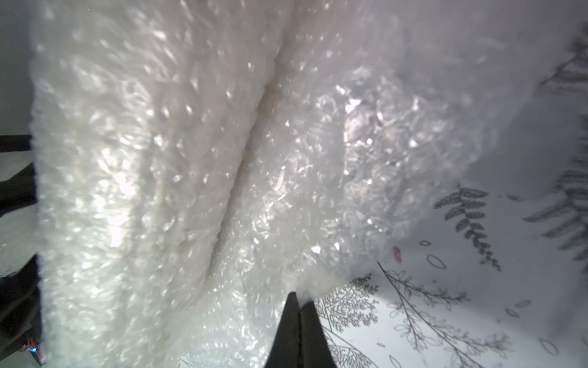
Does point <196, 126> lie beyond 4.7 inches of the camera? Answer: no
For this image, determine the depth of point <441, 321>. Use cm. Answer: The depth is 10 centimeters.
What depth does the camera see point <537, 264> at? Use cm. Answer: I'd estimate 8 centimeters.
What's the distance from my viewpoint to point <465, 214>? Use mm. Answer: Point <465, 214> sits about 84 millimeters away.
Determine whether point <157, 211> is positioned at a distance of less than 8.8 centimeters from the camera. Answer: yes
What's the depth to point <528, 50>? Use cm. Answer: 7 centimeters.
